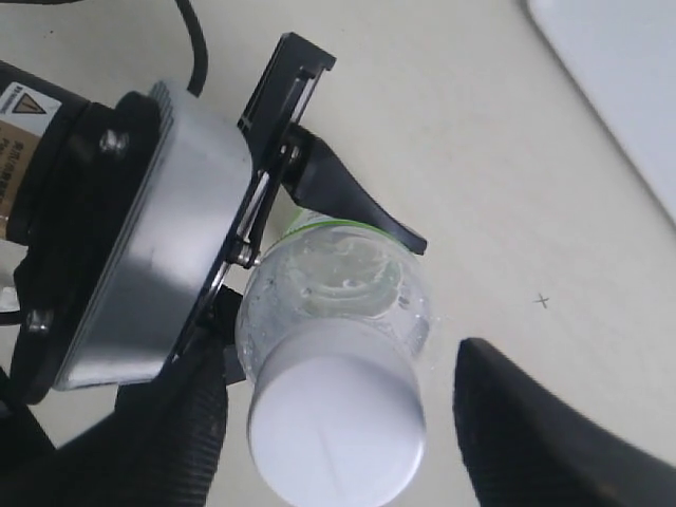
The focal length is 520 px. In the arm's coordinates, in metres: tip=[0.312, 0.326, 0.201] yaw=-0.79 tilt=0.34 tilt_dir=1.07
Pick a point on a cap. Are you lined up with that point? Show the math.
Cap: pixel (336, 419)
Going straight down, the gripper lands at: (343, 379)
Offset right in the picture ≈ 0.000 m
Offset up in the picture ≈ -0.006 m
Picture right, in the arm's axes = (cos(yaw), sin(yaw)) = (cos(-0.79), sin(-0.79)) = (0.704, -0.710)
Picture up, in the arm's axes = (-sin(yaw), cos(yaw)) = (0.710, 0.704)
Move = offset right × picture right + offset up × picture up = 0.000 × (0.704, -0.710) + (-0.006) × (0.710, 0.704) = (-0.004, -0.004) m
Target = tip + move = (0.312, 0.326) + (-0.004, -0.004) = (0.308, 0.322) m
Length of the move = √((-0.004)² + (-0.004)²) = 0.006 m
Lined up (within 0.02 m)? 0.006 < 0.02, so yes
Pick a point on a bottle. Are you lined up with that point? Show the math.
Bottle: pixel (334, 314)
Going straight down, the gripper lands at: (343, 379)
Offset right in the picture ≈ -0.004 m
Offset up in the picture ≈ 0.012 m
Picture right, in the arm's axes = (cos(yaw), sin(yaw)) = (cos(-0.79), sin(-0.79)) = (0.704, -0.710)
Picture up, in the arm's axes = (-sin(yaw), cos(yaw)) = (0.710, 0.704)
Move = offset right × picture right + offset up × picture up = -0.004 × (0.704, -0.710) + 0.012 × (0.710, 0.704) = (0.006, 0.011) m
Target = tip + move = (0.312, 0.326) + (0.006, 0.011) = (0.318, 0.337) m
Length of the move = √(0.006² + 0.011²) = 0.013 m
Lined up (within 0.02 m)? 0.013 < 0.02, so yes
